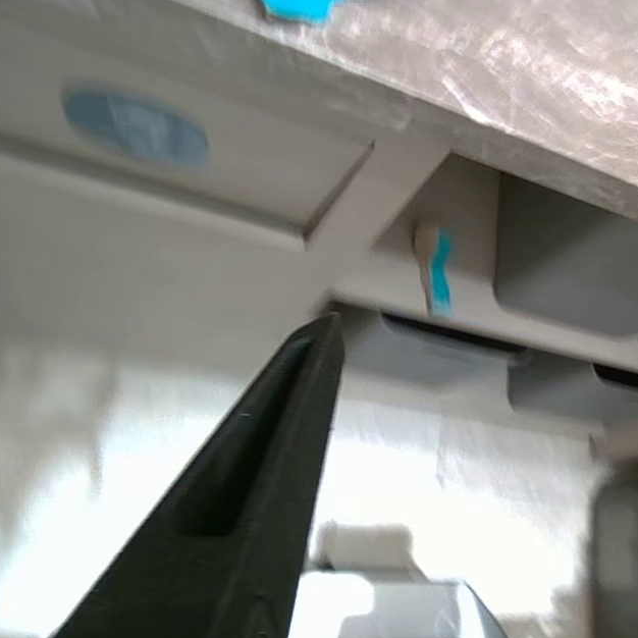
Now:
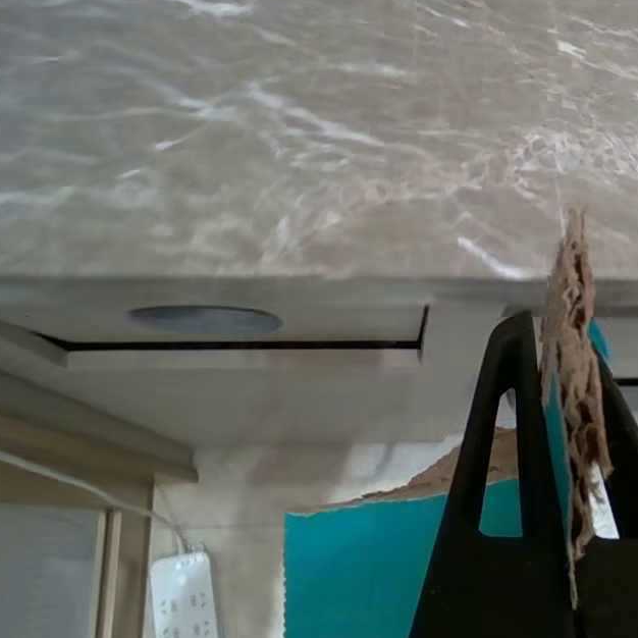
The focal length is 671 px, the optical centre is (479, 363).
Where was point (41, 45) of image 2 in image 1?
out of view
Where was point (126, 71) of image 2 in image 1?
out of view
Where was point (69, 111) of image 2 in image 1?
out of view
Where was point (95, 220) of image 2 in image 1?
out of view
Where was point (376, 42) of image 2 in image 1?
out of view
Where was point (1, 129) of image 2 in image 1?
out of view
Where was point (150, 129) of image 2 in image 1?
out of view
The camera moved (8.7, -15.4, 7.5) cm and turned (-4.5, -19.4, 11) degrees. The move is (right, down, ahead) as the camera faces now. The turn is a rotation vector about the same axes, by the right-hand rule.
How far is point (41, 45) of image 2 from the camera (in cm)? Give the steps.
In image 1: out of view, so can't triangulate
Estimated depth: about 31.0 cm
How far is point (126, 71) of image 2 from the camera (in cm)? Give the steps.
In image 1: out of view, so can't triangulate
Estimated depth: about 31.2 cm
